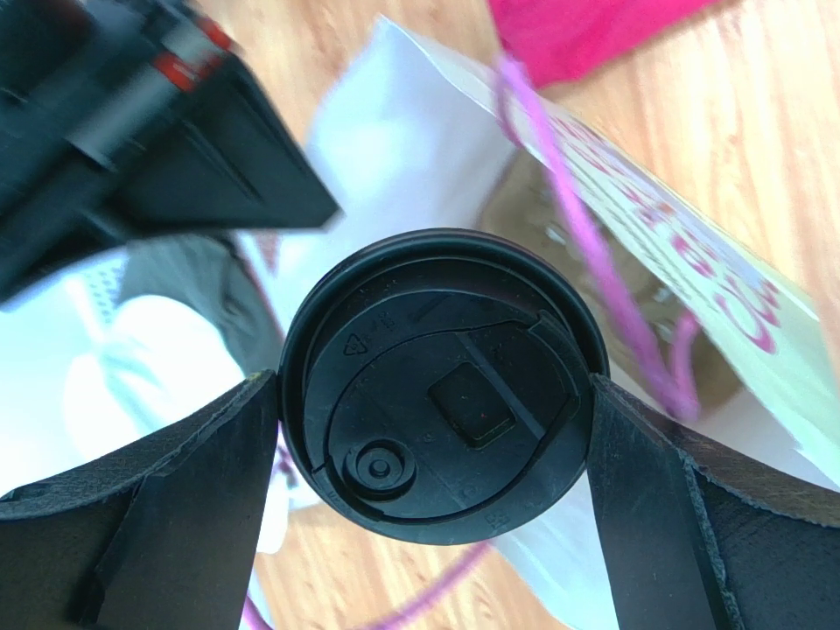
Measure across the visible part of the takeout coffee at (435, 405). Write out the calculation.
Actual size ≈ 8.0 cm
Opposite edges: (407, 540), (472, 232)
Apparent size = √((472 - 407)² + (540 - 232)²) = 315 px
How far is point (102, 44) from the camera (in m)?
0.141
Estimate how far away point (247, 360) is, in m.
0.461
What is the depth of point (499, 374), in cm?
13.3
